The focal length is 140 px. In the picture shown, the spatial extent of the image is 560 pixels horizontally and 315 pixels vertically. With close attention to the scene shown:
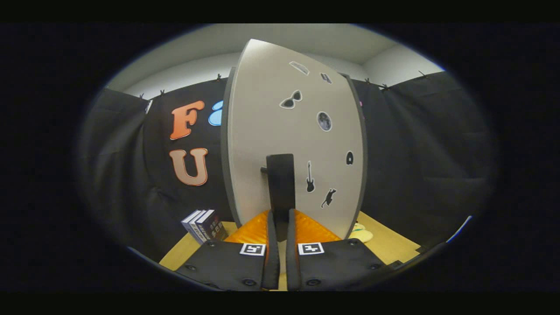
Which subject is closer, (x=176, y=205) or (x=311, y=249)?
(x=311, y=249)

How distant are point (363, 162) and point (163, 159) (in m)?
1.227

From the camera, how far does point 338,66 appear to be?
1426mm

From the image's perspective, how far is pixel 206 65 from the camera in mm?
1205

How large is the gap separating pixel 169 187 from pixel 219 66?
5.288 feet

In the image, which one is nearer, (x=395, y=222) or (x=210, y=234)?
(x=210, y=234)

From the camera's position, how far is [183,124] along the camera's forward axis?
80.9 cm

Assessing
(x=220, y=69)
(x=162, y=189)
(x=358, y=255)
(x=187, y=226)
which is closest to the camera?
(x=358, y=255)

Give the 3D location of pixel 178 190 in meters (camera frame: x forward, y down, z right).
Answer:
(0.827, 0.230, -0.765)

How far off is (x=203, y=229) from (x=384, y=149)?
4.382 feet

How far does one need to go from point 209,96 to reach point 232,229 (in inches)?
40.42

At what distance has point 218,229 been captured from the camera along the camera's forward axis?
56.4cm

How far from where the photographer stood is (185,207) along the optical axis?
0.835m

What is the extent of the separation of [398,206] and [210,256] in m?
1.408

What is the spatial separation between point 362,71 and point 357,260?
244.0 cm

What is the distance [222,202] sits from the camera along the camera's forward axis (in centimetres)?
83.7

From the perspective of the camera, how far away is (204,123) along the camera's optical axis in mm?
816

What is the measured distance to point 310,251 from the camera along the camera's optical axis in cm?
6.7

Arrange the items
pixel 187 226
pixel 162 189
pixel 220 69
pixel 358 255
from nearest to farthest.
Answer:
pixel 358 255
pixel 187 226
pixel 162 189
pixel 220 69

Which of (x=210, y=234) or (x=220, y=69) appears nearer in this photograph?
(x=210, y=234)

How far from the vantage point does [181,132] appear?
809 mm

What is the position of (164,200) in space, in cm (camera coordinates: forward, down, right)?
(80.1, 34.0, -94.1)

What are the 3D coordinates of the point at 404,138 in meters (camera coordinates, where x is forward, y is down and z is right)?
(0.881, -0.246, 1.036)
